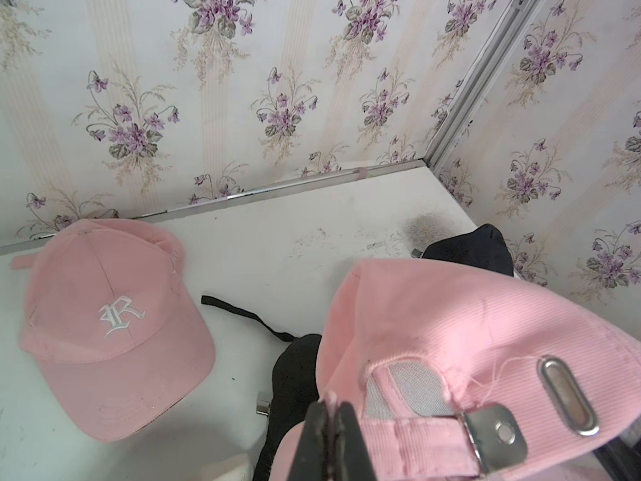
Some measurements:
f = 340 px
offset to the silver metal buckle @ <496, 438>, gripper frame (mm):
56 right / 25 down / 11 forward
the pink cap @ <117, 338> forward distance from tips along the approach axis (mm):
226
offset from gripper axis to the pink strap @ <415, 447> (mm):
25 right / 17 down
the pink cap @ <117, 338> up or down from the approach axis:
down
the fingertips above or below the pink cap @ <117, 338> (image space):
below
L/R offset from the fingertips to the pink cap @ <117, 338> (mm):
241 left
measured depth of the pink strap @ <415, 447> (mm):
106
